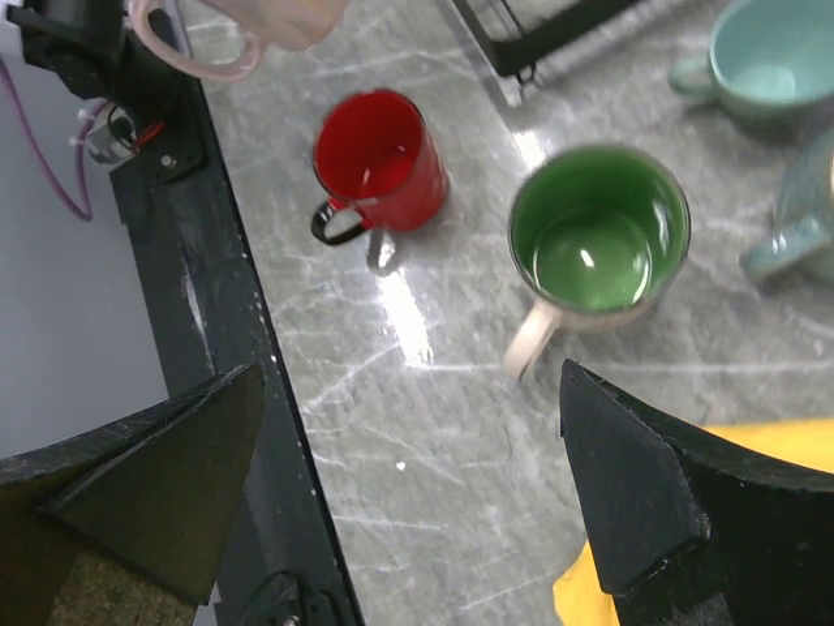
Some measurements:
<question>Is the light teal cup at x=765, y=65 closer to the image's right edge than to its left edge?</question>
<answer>Yes</answer>
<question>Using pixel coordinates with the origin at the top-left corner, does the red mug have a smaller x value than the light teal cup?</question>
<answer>Yes</answer>
